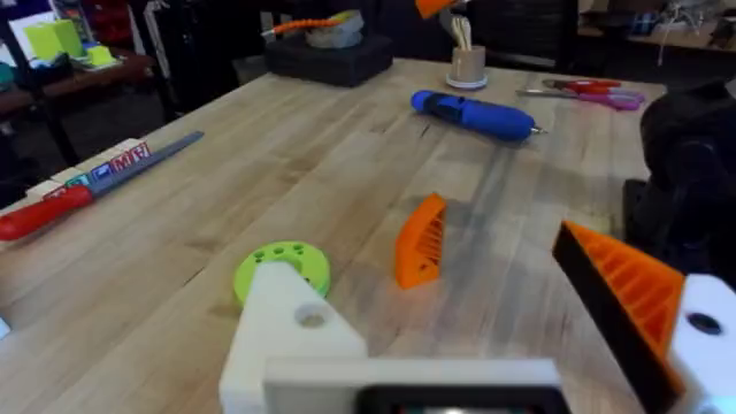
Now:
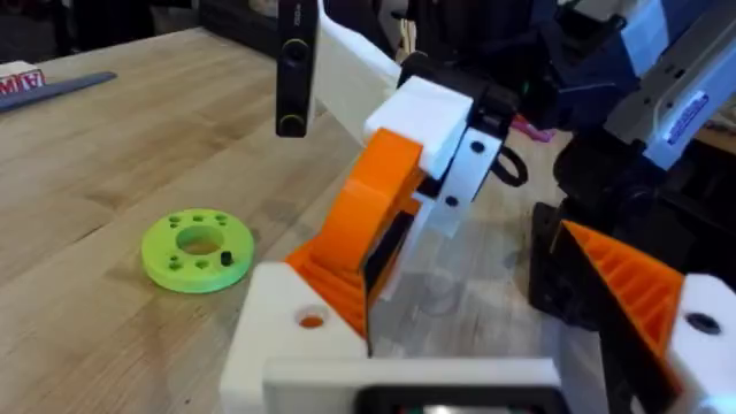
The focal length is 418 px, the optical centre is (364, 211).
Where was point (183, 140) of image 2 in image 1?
[262, 181]
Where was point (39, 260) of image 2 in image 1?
[157, 305]
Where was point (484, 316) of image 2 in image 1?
[572, 315]
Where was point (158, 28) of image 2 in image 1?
[240, 78]
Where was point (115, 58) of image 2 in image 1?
[202, 117]
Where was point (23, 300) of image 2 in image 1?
[148, 340]
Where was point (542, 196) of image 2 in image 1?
[632, 171]
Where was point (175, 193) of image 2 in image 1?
[259, 230]
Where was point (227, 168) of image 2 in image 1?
[301, 199]
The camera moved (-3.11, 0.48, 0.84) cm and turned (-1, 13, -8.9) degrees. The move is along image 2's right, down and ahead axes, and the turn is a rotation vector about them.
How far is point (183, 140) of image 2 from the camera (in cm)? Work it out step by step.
In image 1: (262, 181)
Lens distortion: small
With the camera's turn undone = (262, 181) rotated by (1, -13, 8.9) degrees = (161, 146)
Parallax in x = 161 - 183 = -22 px
Pixels from centre = 161 - 364 = -203 px
Depth = (focal length * move right - pixels from centre * move ahead) / parallax = (418 * (-3.11) - (-203) * 0.84) / (-22) = (-1299.98 - (-170.52)) / (-22) = -1129.46 / (-22) = 51.3 cm
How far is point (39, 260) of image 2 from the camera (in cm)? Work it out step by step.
In image 1: (157, 305)
Lens distortion: small
With the camera's turn undone = (157, 305) rotated by (1, -13, 8.9) degrees = (8, 265)
Parallax in x = 8 - 39 = -31 px
Pixels from centre = 8 - 364 = -356 px
Depth = (focal length * move right - pixels from centre * move ahead) / parallax = (418 * (-3.11) - (-356) * 0.84) / (-31) = (-1299.98 - (-299.04)) / (-31) = -1000.94 / (-31) = 32.3 cm
